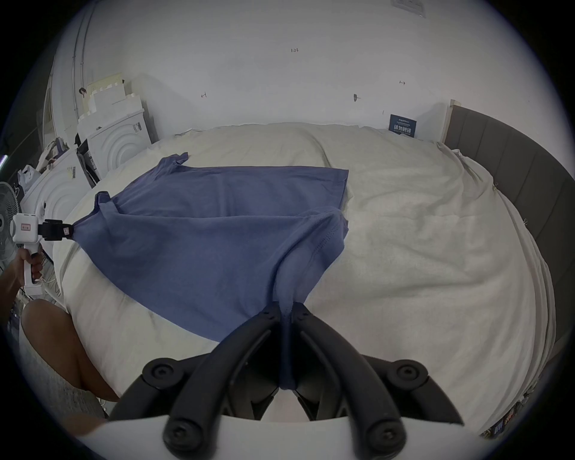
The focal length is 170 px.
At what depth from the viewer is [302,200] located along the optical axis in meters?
0.259

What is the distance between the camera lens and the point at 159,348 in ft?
0.400

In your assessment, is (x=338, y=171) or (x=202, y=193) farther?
(x=338, y=171)

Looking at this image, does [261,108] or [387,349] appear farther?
[261,108]

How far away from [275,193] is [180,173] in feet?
1.013

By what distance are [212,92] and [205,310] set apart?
4.215ft

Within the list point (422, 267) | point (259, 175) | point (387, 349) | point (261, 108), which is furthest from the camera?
point (261, 108)

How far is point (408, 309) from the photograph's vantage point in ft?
0.461

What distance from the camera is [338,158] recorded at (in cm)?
38.9

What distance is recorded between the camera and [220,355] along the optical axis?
5.3 centimetres

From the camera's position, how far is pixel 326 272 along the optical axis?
0.182m

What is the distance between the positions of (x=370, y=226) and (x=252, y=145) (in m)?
0.444

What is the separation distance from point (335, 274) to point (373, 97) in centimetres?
104.3

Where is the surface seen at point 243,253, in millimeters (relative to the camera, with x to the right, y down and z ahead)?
(-50, 26, 188)

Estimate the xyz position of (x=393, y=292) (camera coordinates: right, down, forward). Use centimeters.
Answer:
(11.7, 6.9, 15.7)

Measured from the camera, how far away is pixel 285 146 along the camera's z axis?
471 mm

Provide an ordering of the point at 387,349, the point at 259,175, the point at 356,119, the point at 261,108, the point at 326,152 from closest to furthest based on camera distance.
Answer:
the point at 387,349 < the point at 259,175 < the point at 326,152 < the point at 356,119 < the point at 261,108

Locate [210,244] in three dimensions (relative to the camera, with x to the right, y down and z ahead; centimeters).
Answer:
(-9.6, 1.8, 19.9)

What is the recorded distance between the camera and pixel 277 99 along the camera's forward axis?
82.3 centimetres

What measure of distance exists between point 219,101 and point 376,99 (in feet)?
3.248

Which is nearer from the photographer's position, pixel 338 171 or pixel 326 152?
pixel 338 171

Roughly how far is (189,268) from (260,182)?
7.68 inches

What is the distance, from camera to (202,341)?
0.133 metres
